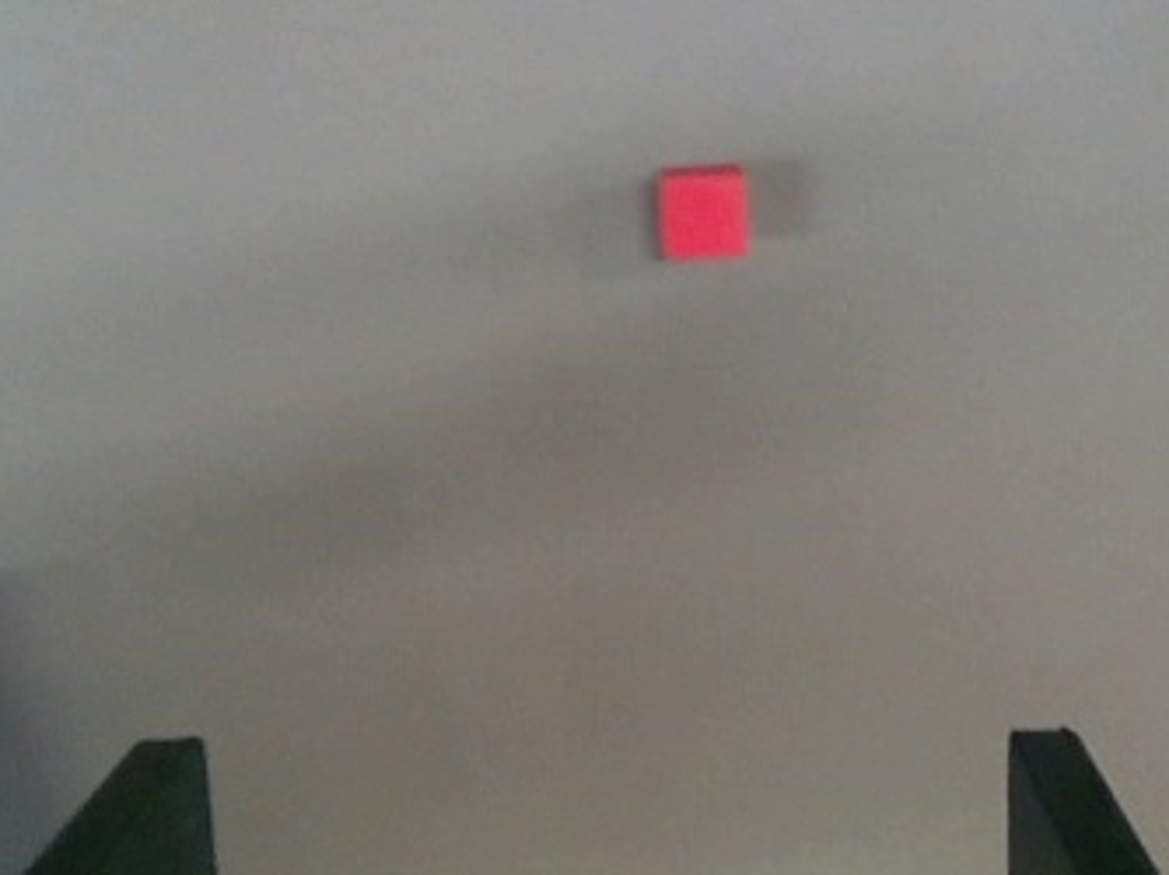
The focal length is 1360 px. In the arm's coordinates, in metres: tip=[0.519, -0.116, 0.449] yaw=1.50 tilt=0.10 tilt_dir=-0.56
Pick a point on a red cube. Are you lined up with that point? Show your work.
Red cube: at (698, 201)
Spot straight below the gripper: (714, 193)
Gap right in the image ≈ -0.007 m
Gap up in the image ≈ -0.002 m
Image right, in the arm's axes = (cos(yaw), sin(yaw)) = (cos(1.50), sin(1.50)) = (0.071, 0.997)
Image up, in the arm's axes = (-sin(yaw), cos(yaw)) = (-0.997, 0.071)
Move = gap right · image right + gap up · image up = -0.007 · (0.071, 0.997) + (-0.002) · (-0.997, 0.071) = (0.001, -0.007) m
New position = tip + move = (0.519, -0.116) + (0.001, -0.007) = (0.520, -0.123) m
Length of the move = √(0.001² + (-0.007)²) = 0.007 m
Lined up (within 0.02 m)? 0.007 < 0.02, so yes
